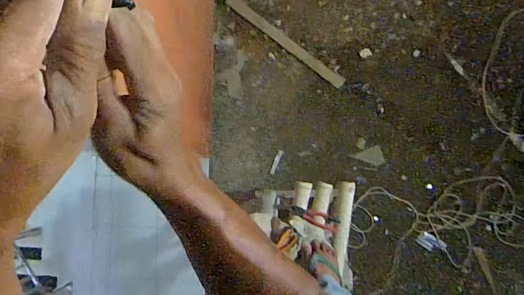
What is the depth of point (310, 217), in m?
1.24
